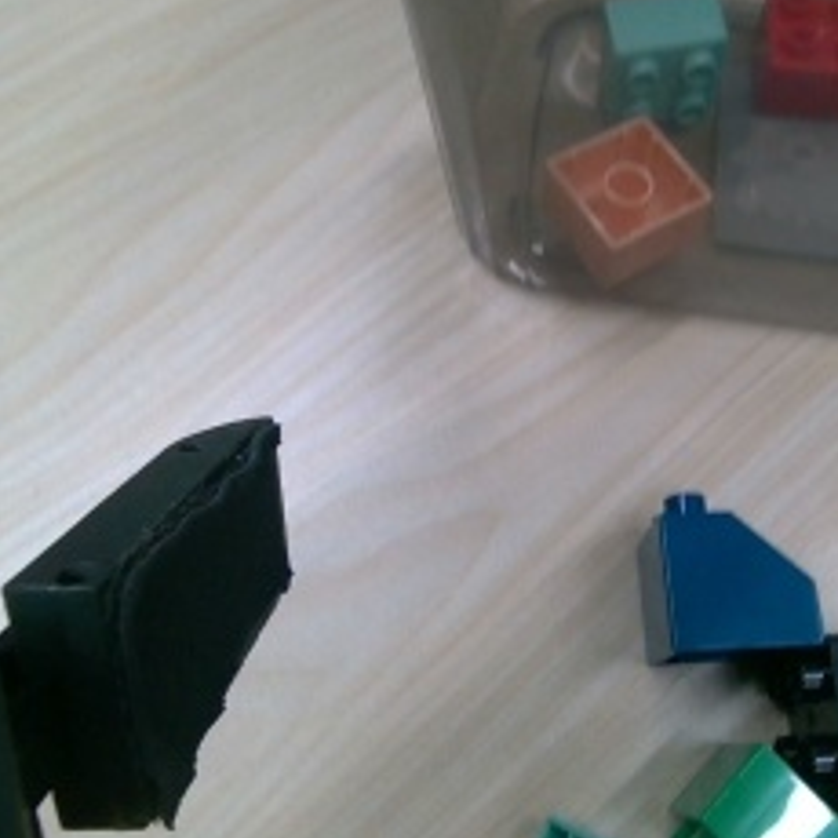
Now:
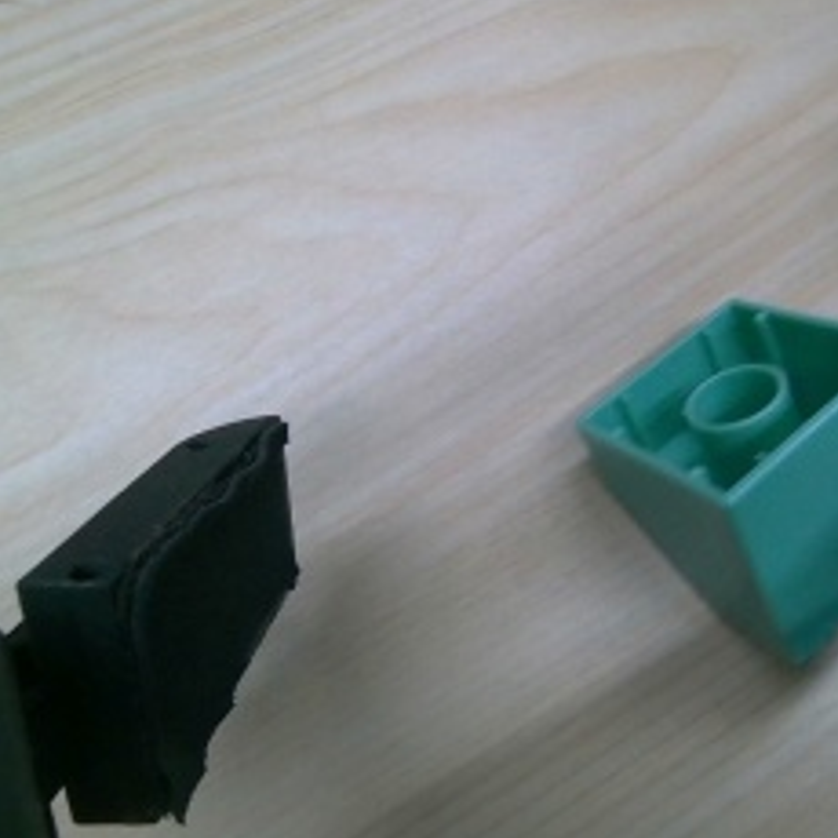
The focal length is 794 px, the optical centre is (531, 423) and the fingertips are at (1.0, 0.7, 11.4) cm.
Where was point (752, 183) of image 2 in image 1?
[510, 622]
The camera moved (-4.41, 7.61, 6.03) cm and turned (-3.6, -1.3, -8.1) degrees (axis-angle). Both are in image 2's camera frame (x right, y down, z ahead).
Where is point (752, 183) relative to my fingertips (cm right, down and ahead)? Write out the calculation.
In image 1: (510, 622)
Lens distortion: small
Without the rotation = (510, 622) rotated by (3.6, 1.3, 8.1) degrees = (504, 566)
Parallax in y = 566 - 183 = 383 px
Pixels from centre = 566 - 423 = 143 px
Depth = (focal length * move down - pixels from centre * move ahead) / parallax = (794 * 7.61 - 143 * 6.03) / 383 = (6042.34 - 862.29) / 383 = 5180.05 / 383 = 13.5 cm
Right of the camera = (x - centre x) * depth / focal length = (752 - 531) * 13.5 / 794 = 3.8 cm
Down from the camera = (y - centre y) * depth / focal length = (183 - 423) * 13.5 / 794 = -4.1 cm
Offset = (right, down, depth) - fingertips = (3.8, -4.1, 13.5) - (1.0, 0.7, 11.4) = (2.8, -4.8, 2.1) cm
If I closed now, would that point be between the fingertips? no
